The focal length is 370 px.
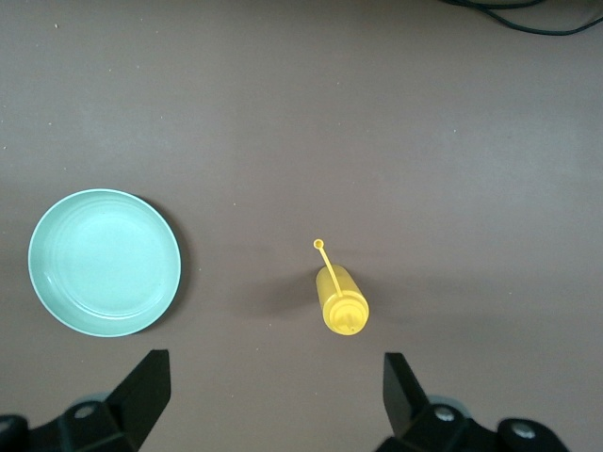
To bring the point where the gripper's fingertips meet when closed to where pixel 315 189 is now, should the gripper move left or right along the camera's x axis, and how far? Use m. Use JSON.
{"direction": "right", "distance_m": 0.026}

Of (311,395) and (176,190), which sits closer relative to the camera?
(176,190)

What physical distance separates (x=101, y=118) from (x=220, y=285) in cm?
27.6

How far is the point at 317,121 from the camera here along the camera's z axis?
0.489 m

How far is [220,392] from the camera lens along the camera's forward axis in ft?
1.717

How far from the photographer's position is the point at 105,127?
48.4 centimetres

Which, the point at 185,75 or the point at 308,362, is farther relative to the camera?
the point at 308,362

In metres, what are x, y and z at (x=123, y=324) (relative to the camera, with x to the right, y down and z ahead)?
(-0.245, 0.132, 0.493)

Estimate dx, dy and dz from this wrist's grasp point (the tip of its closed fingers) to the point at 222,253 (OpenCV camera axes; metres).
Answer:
(-0.101, -0.024, 0.340)

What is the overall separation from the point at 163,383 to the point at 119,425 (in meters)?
0.034

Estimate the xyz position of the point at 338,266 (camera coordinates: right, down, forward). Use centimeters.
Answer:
(4.7, 5.2, 49.8)

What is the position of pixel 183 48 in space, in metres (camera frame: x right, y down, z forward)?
(-0.159, -0.235, 0.475)

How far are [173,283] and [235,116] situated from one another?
0.783ft

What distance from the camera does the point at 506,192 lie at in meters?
0.505

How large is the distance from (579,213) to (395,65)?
0.334m

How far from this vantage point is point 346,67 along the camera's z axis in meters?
0.483

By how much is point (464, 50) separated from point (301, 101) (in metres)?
0.230

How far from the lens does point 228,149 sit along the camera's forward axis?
0.490m

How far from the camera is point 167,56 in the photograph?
476 mm

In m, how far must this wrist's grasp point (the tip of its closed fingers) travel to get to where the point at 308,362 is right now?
0.382

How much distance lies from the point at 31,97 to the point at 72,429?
0.533 meters

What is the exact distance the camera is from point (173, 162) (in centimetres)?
49.0

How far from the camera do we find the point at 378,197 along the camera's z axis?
0.502m

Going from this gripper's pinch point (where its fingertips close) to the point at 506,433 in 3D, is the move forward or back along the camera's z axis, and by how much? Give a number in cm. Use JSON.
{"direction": "back", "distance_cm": 6.9}
